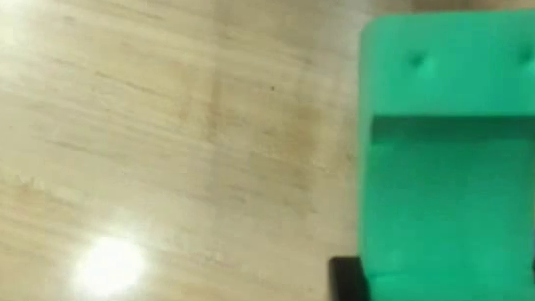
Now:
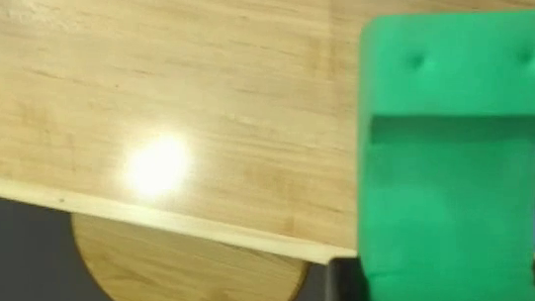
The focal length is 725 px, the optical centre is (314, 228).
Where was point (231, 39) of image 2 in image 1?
[48, 53]
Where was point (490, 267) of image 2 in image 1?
moved
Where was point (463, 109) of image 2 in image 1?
moved
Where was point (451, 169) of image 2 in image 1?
moved
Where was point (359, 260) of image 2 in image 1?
on the gripper
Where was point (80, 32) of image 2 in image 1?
out of view
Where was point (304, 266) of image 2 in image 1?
out of view
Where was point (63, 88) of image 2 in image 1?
out of view
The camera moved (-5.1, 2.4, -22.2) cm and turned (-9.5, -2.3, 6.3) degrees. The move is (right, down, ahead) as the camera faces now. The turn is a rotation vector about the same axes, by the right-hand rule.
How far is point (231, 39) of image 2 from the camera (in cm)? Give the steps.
Same point in image 1: (48, 53)
Lens distortion: small
Corrected for the turn = (48, 53) rotated by (9.5, 2.3, -6.3) degrees = (43, -46)
Disparity in x = 43 - 231 = -188 px
Pixels from centre = 43 - 314 = -271 px
Depth = (focal length * move right - pixels from centre * move ahead) / disparity = (725 * (-5.1) - (-271) * (-22.2)) / (-188) = (-3697.5 - 6016.2) / (-188) = -9713.7 / (-188) = 51.7 cm
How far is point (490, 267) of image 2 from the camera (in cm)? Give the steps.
Same point in image 1: it moved, so can't triangulate
Depth by eye ~ 15.5 cm
